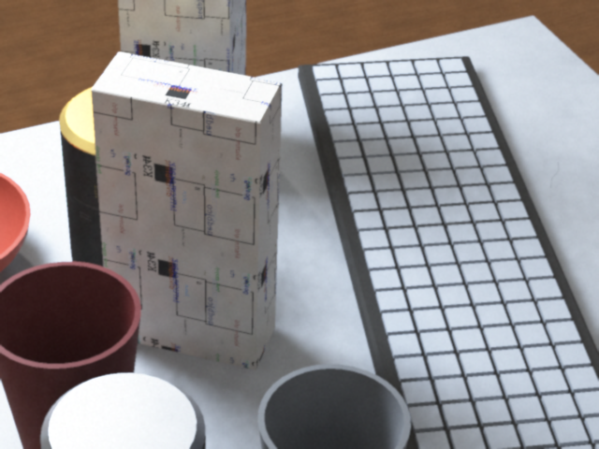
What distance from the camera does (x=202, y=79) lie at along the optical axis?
741 millimetres

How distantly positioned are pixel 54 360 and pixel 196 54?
22.3 cm

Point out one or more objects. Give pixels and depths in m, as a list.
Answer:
- box (191, 202): 0.759 m

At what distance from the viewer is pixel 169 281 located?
0.80 meters

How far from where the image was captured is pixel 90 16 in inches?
94.22

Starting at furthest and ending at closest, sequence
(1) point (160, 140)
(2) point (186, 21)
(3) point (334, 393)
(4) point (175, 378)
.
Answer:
(2) point (186, 21) → (4) point (175, 378) → (1) point (160, 140) → (3) point (334, 393)

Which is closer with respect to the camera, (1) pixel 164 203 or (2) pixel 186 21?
(1) pixel 164 203

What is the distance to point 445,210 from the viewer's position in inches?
36.18

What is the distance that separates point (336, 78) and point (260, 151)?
32.0 centimetres

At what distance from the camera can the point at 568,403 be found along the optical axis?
31.12 inches

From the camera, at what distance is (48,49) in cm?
231.1

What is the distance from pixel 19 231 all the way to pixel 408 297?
24.3 centimetres

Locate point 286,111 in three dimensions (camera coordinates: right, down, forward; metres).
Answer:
(-0.009, -0.081, 1.028)

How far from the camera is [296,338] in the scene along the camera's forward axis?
33.38 inches

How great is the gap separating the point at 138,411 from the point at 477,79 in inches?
19.04

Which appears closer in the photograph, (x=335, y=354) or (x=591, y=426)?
(x=591, y=426)

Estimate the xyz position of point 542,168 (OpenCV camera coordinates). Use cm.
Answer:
(16.8, -3.8, 98.6)

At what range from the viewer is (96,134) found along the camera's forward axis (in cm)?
74.9
